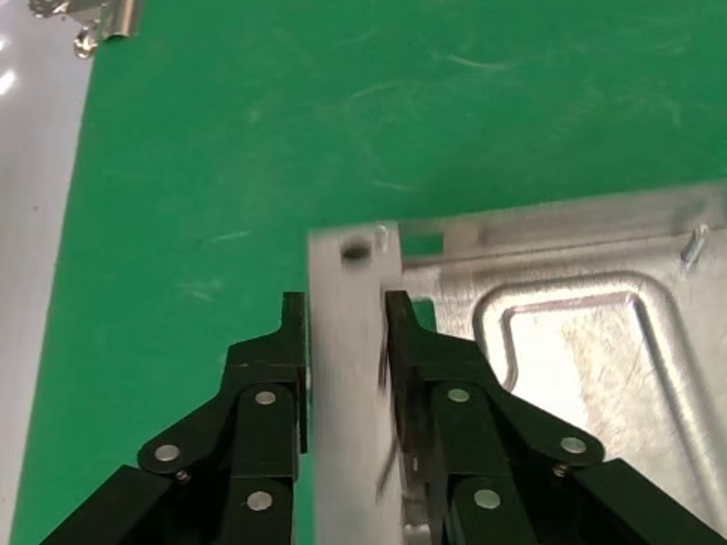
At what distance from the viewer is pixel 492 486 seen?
3.80 inches

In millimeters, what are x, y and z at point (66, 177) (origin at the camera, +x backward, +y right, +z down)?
(-450, -214, -68)

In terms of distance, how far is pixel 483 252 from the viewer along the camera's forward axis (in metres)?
0.21

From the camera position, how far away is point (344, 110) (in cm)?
24.8

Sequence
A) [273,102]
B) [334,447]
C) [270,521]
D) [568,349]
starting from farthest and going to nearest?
[273,102] > [568,349] > [334,447] > [270,521]

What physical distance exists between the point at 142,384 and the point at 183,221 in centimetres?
6.5

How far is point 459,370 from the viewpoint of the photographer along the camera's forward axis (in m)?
0.13

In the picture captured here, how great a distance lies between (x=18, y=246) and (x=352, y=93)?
308mm

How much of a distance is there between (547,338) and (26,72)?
498mm

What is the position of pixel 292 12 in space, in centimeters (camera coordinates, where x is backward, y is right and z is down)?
(-27.7, -3.1, -11.0)

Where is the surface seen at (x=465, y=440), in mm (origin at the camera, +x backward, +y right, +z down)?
(-108, 17, 28)

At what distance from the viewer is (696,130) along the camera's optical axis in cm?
20.9

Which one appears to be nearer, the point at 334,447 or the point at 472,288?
the point at 334,447

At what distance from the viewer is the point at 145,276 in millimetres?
241

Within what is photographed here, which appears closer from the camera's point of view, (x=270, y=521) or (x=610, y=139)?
(x=270, y=521)

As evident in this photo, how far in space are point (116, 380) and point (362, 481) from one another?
123 millimetres

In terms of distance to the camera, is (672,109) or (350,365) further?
(672,109)

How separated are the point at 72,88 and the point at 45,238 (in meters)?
0.13

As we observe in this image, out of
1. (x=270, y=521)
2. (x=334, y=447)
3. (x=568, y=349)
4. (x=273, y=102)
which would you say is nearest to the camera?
(x=270, y=521)

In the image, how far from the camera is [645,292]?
19.4 cm

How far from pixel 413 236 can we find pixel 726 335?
9.1 centimetres

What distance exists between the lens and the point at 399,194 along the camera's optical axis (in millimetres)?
227

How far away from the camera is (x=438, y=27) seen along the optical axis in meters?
0.25
